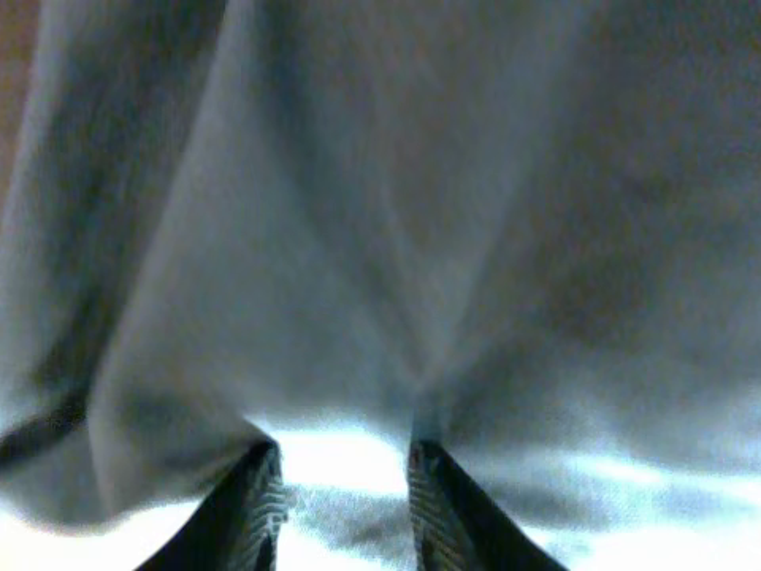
If I want the fingers aimed exactly at the grey cloth @ (x=454, y=222), how do I shift them without going forward? Answer in a sentence. The end effector points straight at the grey cloth @ (x=454, y=222) after shifting 1.9 centimetres right and 4.4 centimetres up.
How far should I advance the hand so its fingertips are level with the grey cloth @ (x=454, y=222)? Answer in a sentence. The approach-axis offset between the TCP and the grey cloth @ (x=454, y=222) is 1.0 centimetres.
